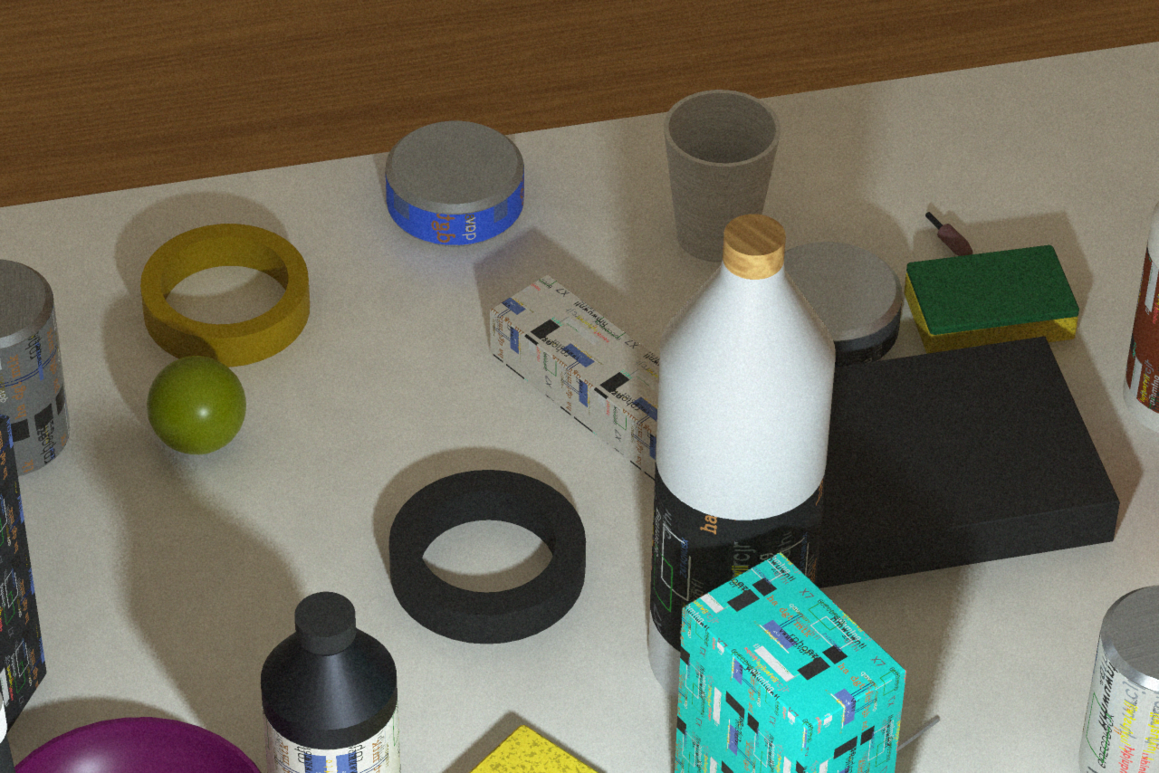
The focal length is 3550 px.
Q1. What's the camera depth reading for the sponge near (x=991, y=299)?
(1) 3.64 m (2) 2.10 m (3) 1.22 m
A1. (2) 2.10 m

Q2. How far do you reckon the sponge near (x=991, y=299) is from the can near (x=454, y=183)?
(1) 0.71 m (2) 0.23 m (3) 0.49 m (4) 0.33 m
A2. (4) 0.33 m

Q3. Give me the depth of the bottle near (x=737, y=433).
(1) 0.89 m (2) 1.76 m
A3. (2) 1.76 m

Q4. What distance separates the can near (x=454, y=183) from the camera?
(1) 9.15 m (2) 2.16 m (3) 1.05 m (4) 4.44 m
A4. (2) 2.16 m

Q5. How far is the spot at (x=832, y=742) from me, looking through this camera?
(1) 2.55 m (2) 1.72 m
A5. (2) 1.72 m

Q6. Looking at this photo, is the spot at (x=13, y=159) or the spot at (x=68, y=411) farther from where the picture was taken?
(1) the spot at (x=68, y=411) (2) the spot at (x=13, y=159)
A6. (2) the spot at (x=13, y=159)

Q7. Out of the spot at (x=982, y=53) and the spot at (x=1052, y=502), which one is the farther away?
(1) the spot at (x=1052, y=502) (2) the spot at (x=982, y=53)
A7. (2) the spot at (x=982, y=53)

